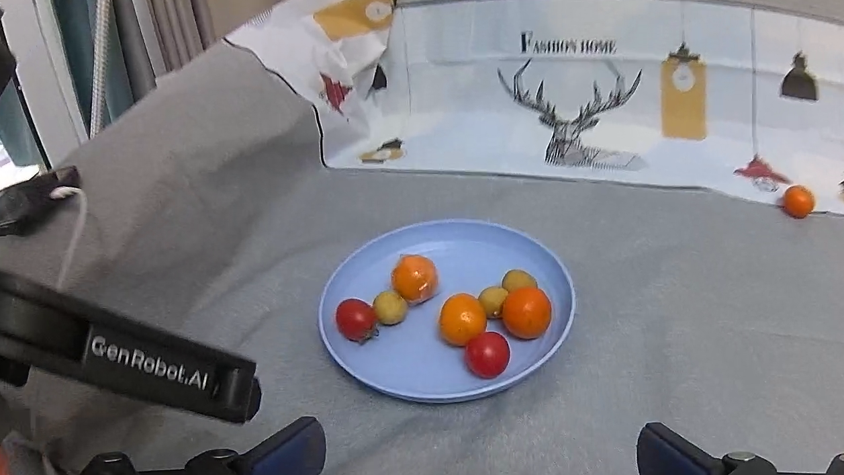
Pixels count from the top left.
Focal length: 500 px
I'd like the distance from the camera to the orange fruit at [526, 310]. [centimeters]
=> Approx. 36.1 cm
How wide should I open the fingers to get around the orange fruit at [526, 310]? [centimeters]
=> Approx. 3.6 cm
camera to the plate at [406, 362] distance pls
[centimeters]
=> Approx. 36.3 cm
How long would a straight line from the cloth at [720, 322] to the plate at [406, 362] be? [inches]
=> Approx. 9.8 in
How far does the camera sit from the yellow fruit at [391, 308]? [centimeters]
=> Approx. 38.0 cm
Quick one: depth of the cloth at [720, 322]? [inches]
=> Approx. 14.7 in
